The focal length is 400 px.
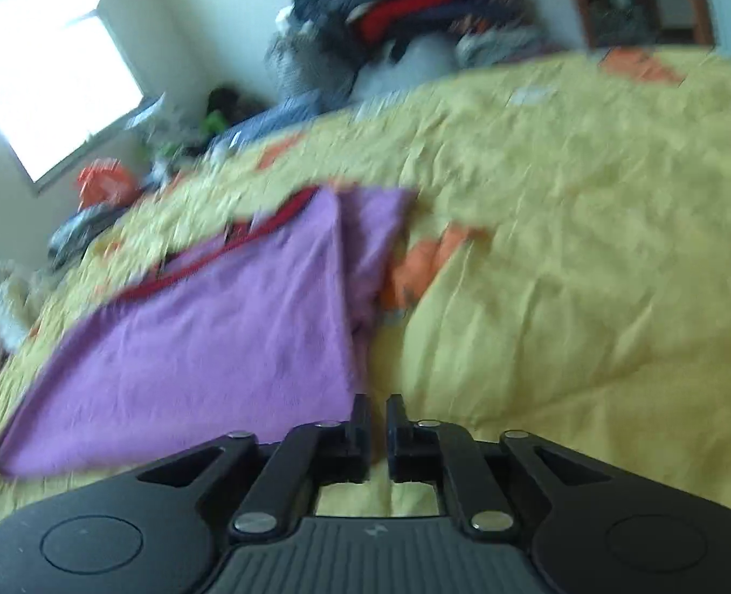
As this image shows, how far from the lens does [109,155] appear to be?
2090 millimetres

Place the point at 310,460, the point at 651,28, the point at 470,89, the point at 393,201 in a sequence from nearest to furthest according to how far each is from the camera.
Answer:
1. the point at 310,460
2. the point at 393,201
3. the point at 470,89
4. the point at 651,28

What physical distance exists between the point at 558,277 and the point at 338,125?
0.525m

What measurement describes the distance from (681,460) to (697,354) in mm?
43

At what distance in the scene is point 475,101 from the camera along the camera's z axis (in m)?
0.421

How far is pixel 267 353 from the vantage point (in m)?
0.227

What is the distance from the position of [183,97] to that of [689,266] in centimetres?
317.3

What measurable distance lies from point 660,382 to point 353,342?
143 mm

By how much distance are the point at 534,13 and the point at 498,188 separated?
2.058 metres

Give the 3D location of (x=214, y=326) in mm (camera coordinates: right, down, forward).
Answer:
(-109, 21, 277)

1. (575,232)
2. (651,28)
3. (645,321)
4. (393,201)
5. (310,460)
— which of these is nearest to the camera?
(310,460)

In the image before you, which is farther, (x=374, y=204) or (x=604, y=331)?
(x=374, y=204)

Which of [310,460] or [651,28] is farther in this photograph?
[651,28]

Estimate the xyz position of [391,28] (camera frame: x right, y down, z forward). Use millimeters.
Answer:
(115, -1273, 1603)

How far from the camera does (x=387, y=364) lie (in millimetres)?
186

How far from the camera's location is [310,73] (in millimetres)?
1707

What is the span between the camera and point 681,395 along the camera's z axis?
0.344ft

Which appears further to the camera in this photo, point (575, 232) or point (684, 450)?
point (575, 232)

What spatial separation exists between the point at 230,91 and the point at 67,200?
145.5 cm

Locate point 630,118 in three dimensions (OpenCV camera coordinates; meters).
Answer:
(0.215, -0.149, 0.254)

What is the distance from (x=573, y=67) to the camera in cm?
40.4

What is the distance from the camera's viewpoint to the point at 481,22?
4.780 ft

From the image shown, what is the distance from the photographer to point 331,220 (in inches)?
11.49
